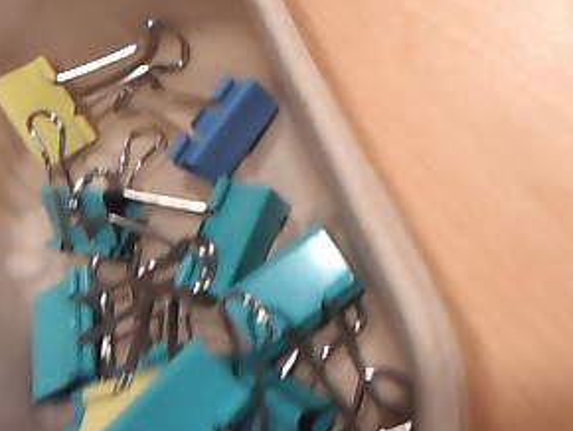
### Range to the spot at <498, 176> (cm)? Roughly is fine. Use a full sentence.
From the viewpoint of this photo, the spot at <498, 176> is 19 cm away.

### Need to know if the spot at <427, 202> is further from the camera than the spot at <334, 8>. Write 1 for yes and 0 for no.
0

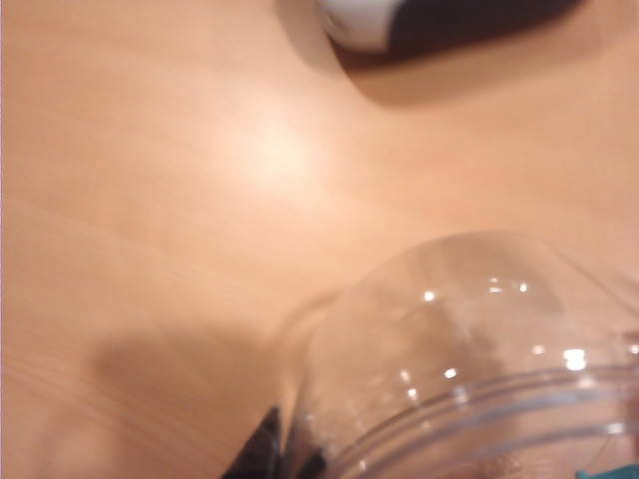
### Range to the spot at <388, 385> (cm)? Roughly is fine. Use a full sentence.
From the viewpoint of this photo, the spot at <388, 385> is 19 cm away.

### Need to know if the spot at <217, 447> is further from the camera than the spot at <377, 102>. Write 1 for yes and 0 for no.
0

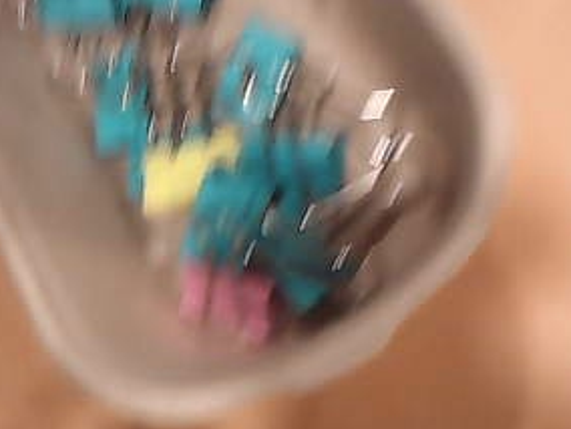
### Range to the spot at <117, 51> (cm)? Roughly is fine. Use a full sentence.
From the viewpoint of this photo, the spot at <117, 51> is 25 cm away.

